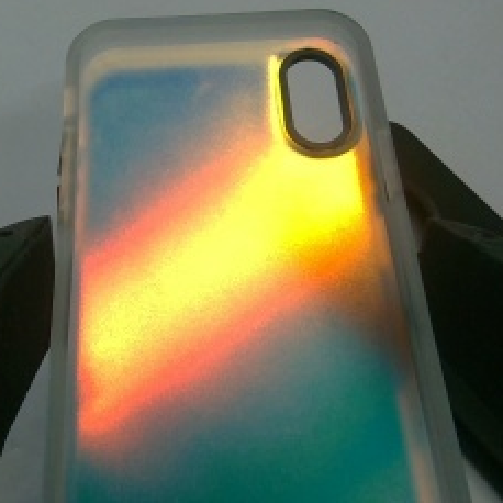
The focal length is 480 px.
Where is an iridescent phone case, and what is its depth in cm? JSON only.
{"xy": [247, 376], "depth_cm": 8.1}
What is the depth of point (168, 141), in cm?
9.4
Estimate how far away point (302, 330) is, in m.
0.083
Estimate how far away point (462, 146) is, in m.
0.205
